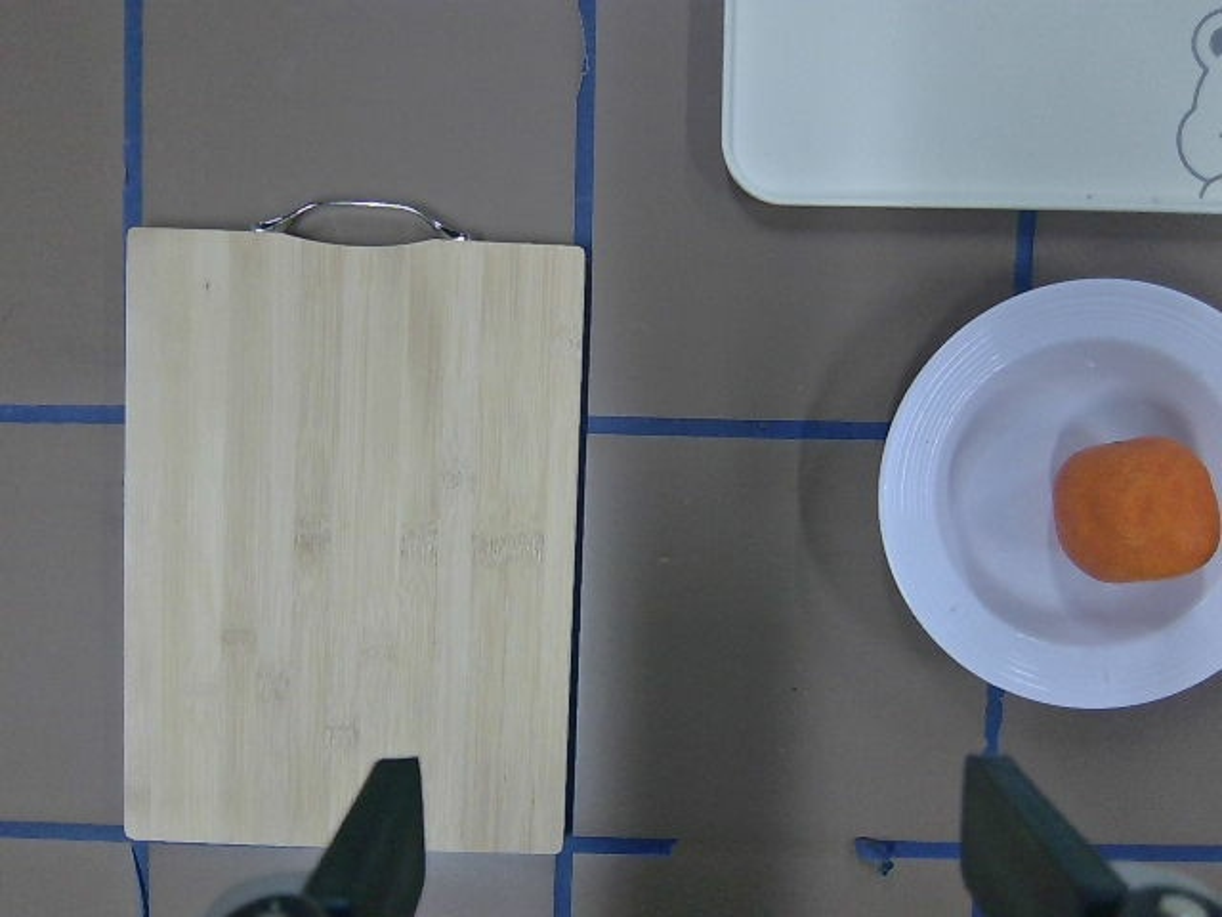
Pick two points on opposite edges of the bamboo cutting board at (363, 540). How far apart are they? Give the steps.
Actual size ≈ 23.9 cm
Opposite edges: (124, 533), (573, 548)
Size in pixels = √((573 − 124)² + (548 − 533)²) = 449 px
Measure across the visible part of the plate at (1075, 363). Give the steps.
Actual size ≈ 21.9 cm
Opposite edges: (1050, 285), (1050, 703)
Size in pixels = 703 − 285 = 418 px
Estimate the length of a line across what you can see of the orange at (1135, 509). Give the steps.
Actual size ≈ 7.0 cm
Opposite edges: (1125, 442), (1147, 580)
Size in pixels = √((1147 − 1125)² + (580 − 442)²) = 140 px
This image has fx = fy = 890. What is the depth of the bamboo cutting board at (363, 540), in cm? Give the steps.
Distance = focal length × actual size ÷ size in pixels = 890 × 23.9 ÷ 449 = 47.4 cm
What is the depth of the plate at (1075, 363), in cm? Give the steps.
Distance = focal length × actual size ÷ size in pixels = 890 × 21.9 ÷ 418 = 46.6 cm
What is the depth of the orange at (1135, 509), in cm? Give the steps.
Distance = focal length × actual size ÷ size in pixels = 890 × 7.0 ÷ 140 = 44.5 cm
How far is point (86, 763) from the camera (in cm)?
49.3
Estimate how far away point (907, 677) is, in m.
0.498
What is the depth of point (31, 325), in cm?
47.5
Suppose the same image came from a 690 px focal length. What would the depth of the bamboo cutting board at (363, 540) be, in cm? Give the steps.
Distance = focal length × actual size ÷ size in pixels = 690 × 23.9 ÷ 449 = 36.7 cm
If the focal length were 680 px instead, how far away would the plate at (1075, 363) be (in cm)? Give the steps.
Distance = focal length × actual size ÷ size in pixels = 680 × 21.9 ÷ 418 = 35.6 cm
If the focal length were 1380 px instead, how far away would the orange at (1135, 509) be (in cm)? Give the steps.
Distance = focal length × actual size ÷ size in pixels = 1380 × 7.0 ÷ 140 = 69.0 cm
